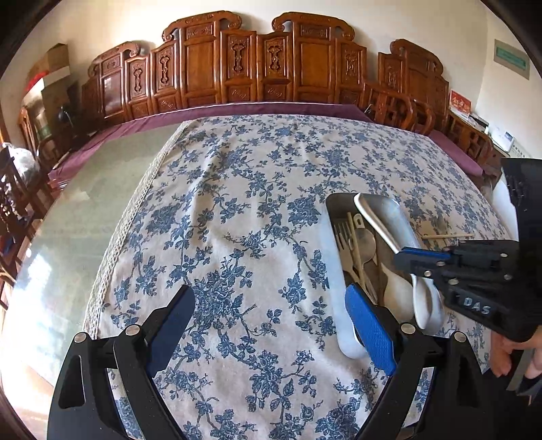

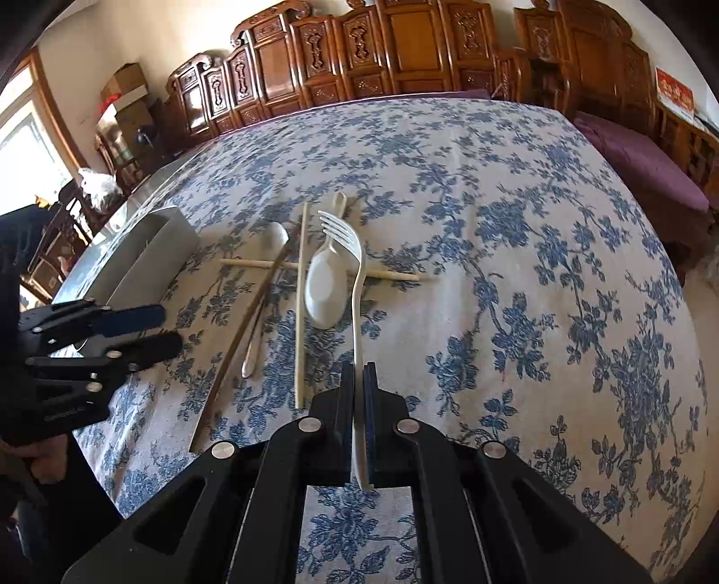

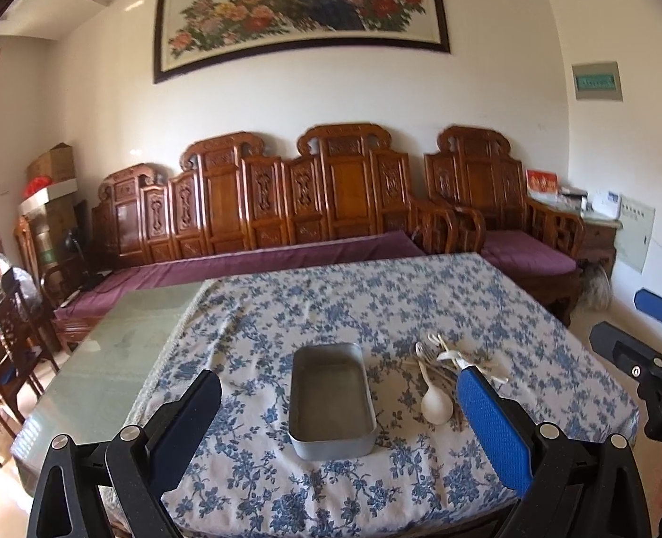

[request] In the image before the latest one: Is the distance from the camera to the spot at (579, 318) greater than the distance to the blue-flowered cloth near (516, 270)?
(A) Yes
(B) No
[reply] B
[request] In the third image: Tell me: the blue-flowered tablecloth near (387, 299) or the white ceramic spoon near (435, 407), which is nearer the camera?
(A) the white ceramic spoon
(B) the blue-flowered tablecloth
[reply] A
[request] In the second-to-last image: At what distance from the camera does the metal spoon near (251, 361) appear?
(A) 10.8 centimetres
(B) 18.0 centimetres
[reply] B
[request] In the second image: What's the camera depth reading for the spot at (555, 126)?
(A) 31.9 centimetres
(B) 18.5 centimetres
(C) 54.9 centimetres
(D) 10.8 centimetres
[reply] A
